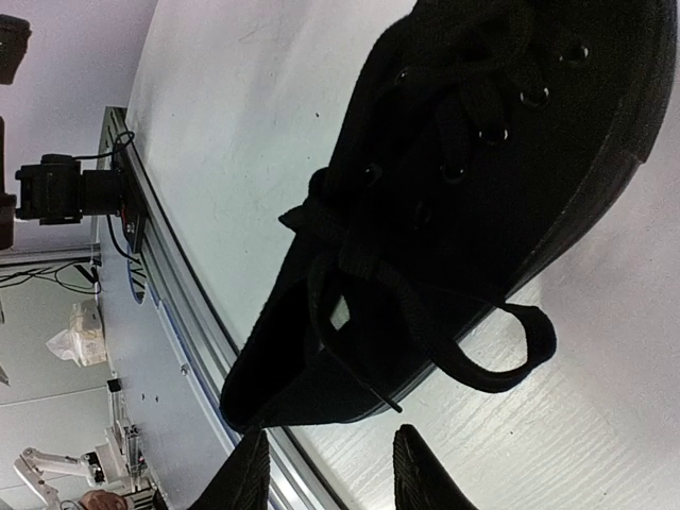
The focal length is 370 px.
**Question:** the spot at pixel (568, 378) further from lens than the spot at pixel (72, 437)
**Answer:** No

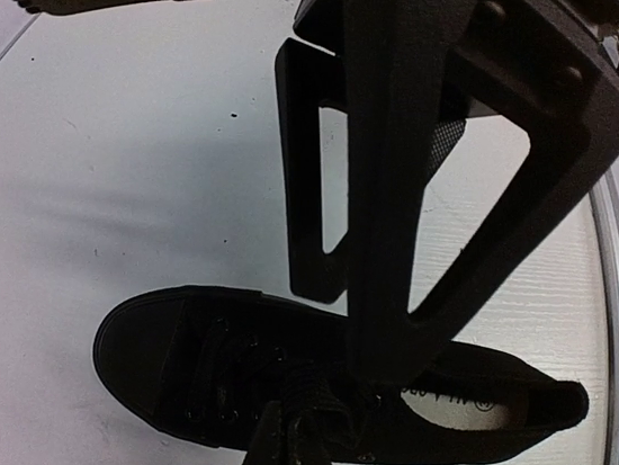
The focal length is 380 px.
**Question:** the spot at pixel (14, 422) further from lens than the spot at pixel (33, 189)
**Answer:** No

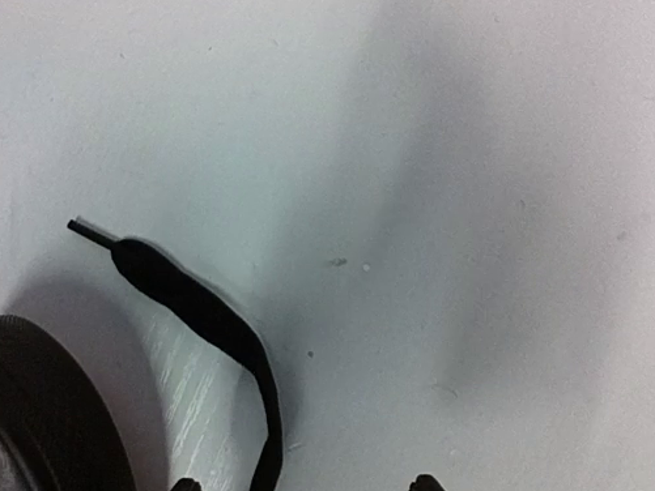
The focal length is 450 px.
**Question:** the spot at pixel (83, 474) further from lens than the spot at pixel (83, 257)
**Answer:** No

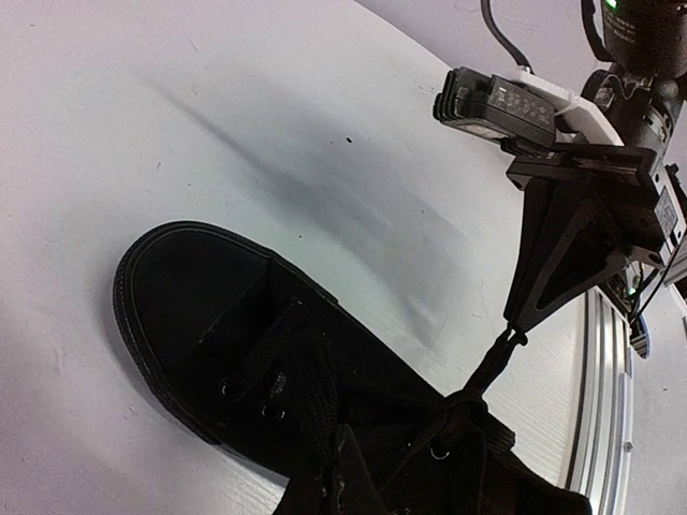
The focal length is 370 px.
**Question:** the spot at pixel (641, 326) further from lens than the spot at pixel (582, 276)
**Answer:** Yes

